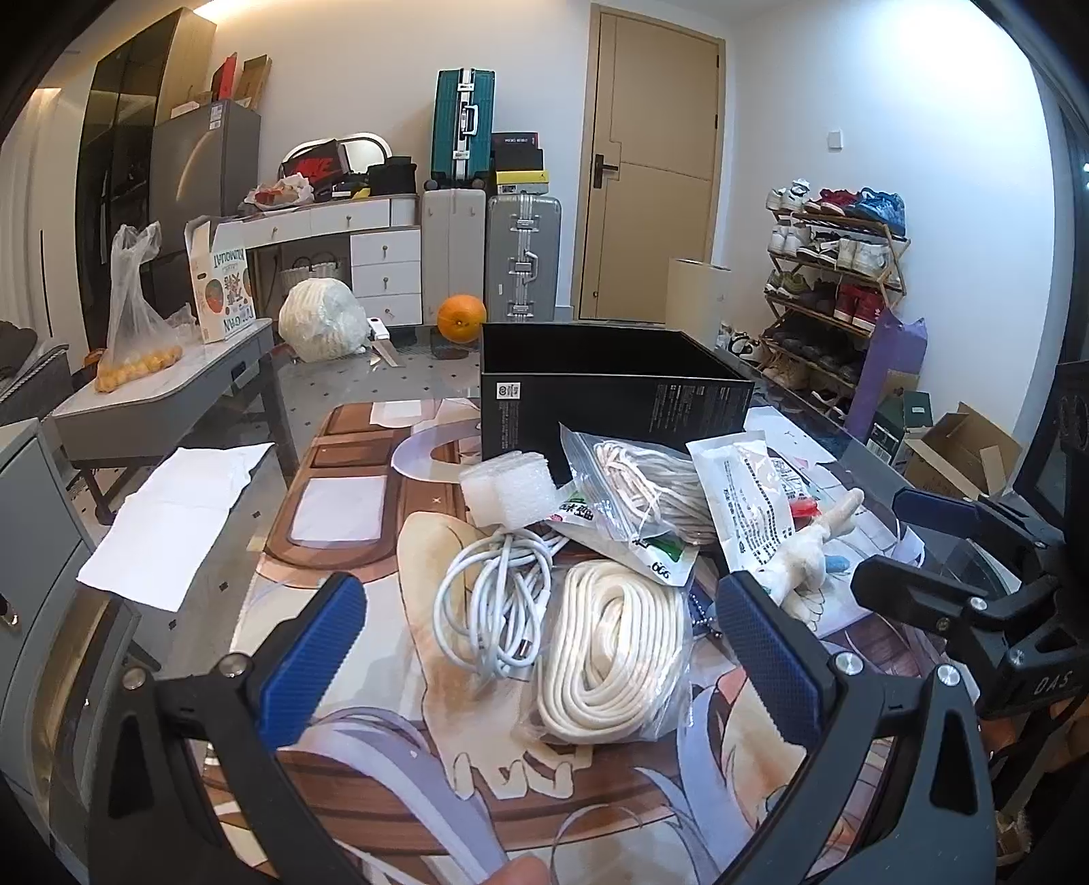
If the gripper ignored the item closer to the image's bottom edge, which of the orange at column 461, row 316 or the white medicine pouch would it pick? The orange.
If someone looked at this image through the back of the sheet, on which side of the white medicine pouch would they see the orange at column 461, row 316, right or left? Right.
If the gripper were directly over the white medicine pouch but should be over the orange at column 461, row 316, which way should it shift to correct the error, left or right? Left.
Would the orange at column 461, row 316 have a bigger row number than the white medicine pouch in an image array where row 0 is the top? No.
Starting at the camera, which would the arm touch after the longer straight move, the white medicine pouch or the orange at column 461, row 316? The orange.
